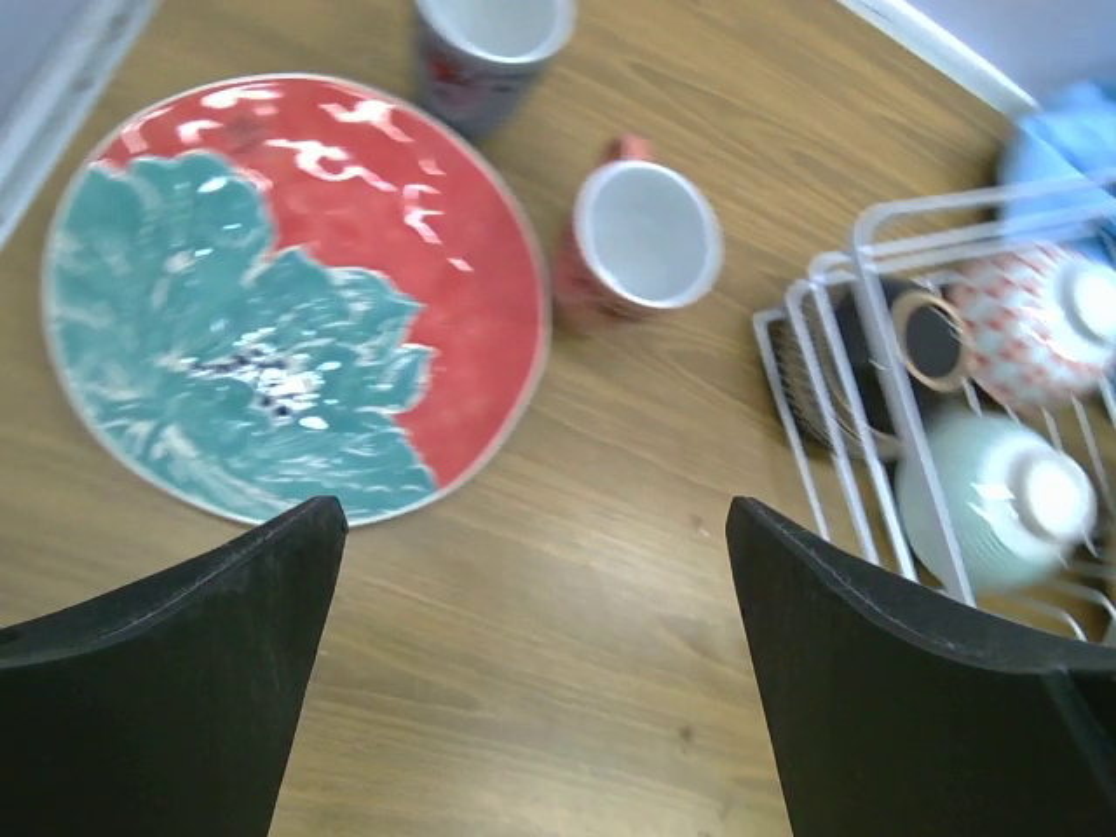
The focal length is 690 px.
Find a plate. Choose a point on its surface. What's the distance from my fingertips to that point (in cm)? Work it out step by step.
Where the fingertips would meet: pixel (533, 513), depth ≈ 14.9 cm
Plate: pixel (297, 300), depth ≈ 32.2 cm
Ahead = object depth − fingertip depth = 32.2 − 14.9 = 17.3 cm
Right of the fingertips ≈ -11.9 cm
Down from the fingertips ≈ -7.8 cm
Straight-line distance = √(ahead² + right² + down²) = √(17.3² + (-11.9)² + (-7.8)²) = 22.4 cm
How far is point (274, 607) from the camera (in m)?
0.116
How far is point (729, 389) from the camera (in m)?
0.406
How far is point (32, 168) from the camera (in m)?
0.306
